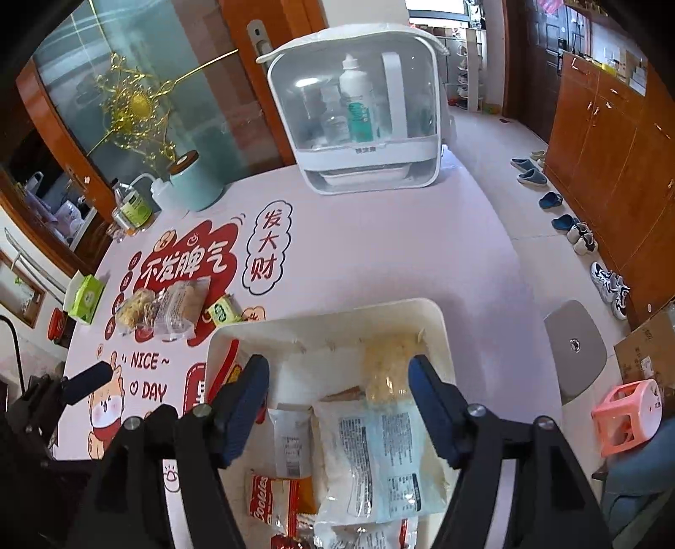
Input: Find a white bin and give the pixel.
Output: (438, 333)
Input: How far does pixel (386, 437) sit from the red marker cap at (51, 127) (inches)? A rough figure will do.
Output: red marker cap not found
Input: Is pixel (492, 382) less than 20 inches away from where the picture was taken?
Output: yes
